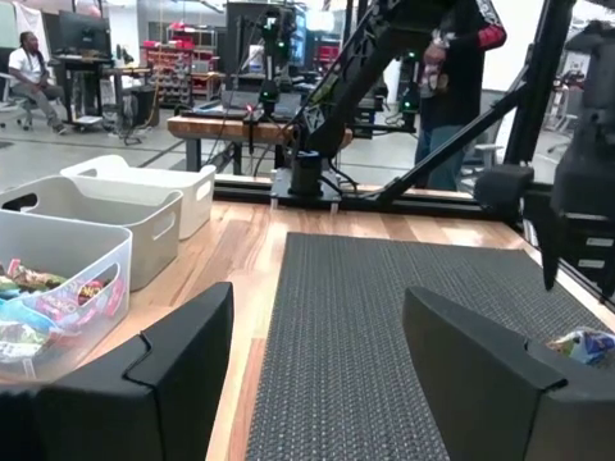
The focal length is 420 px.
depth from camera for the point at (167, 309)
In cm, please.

That's 43.1cm.

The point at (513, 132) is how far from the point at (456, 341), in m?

0.760m or so.

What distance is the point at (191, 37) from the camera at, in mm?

Roughly 4229mm from the viewpoint.

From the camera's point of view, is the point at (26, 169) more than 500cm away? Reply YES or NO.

NO.

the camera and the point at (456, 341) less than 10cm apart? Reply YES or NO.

YES.

